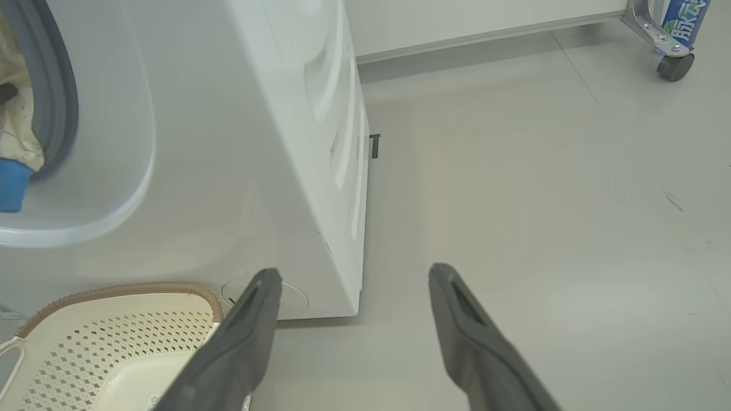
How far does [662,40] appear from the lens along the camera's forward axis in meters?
0.735

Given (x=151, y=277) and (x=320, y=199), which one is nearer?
(x=320, y=199)

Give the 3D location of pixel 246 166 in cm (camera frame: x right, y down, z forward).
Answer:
(-9.5, -3.0, 30.1)

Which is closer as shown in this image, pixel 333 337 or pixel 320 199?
pixel 320 199

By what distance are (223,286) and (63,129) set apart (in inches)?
8.81

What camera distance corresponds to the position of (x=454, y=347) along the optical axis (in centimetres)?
8.4

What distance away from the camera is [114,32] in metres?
0.244

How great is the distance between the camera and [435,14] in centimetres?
81.5

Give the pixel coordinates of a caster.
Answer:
(675,68)

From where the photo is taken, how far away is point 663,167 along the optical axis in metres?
0.595

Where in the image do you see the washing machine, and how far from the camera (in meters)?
(235, 109), 0.264 meters

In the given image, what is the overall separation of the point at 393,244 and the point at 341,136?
0.643ft

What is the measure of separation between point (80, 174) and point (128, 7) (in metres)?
0.200

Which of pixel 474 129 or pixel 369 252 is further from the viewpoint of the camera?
pixel 474 129

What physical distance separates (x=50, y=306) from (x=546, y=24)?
1.021 metres

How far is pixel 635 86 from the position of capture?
74.7 cm

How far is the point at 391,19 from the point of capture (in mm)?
815

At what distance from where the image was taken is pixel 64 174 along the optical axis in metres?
0.344

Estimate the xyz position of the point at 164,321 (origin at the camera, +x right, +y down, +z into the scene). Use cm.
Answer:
(-26.0, 15.1, 47.2)
